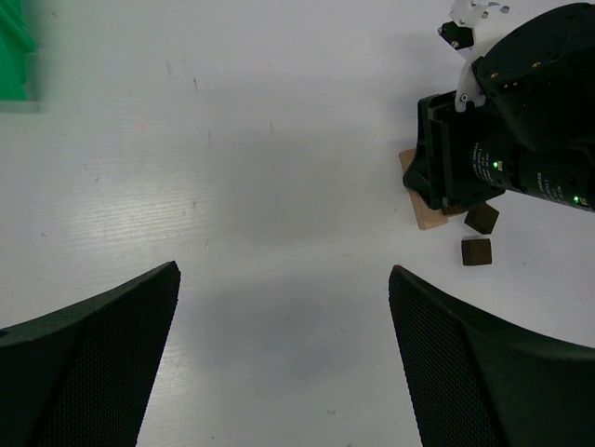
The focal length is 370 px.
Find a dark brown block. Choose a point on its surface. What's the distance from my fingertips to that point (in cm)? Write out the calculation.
Where the fingertips would meet: at (281, 269), depth ~ 14.9 cm
Dark brown block: at (476, 249), depth ~ 41.4 cm
Ahead = object depth - fingertip depth = 41.4 - 14.9 = 26.5 cm
Right of the fingertips ~ 21.2 cm
Down from the fingertips ~ 0.9 cm
Distance = sqrt(ahead**2 + right**2 + down**2) = sqrt(26.5**2 + 21.2**2 + 0.9**2) = 33.9 cm
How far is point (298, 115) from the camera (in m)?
0.387
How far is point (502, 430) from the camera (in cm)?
6.8
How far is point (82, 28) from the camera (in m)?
0.341
